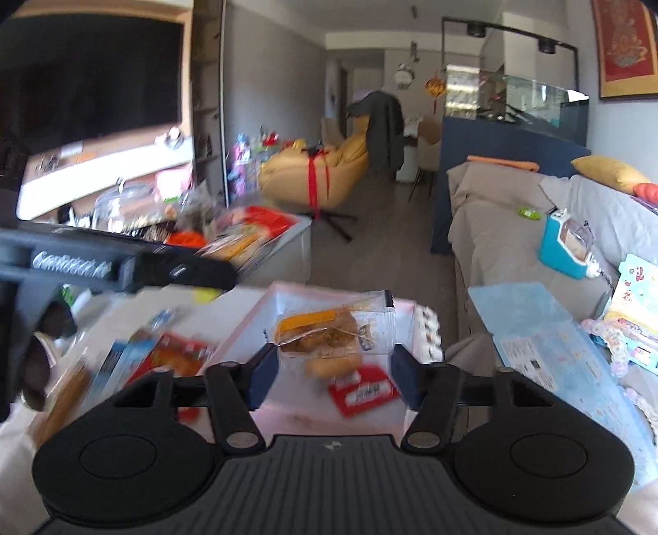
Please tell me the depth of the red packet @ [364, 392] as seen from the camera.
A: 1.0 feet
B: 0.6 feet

A

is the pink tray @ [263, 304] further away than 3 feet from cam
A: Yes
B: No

B

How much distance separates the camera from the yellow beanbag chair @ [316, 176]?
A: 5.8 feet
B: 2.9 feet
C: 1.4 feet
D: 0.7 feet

A

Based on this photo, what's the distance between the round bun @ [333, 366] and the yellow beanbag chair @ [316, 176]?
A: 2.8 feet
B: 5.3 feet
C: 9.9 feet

B

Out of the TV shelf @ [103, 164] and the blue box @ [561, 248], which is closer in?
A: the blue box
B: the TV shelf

A

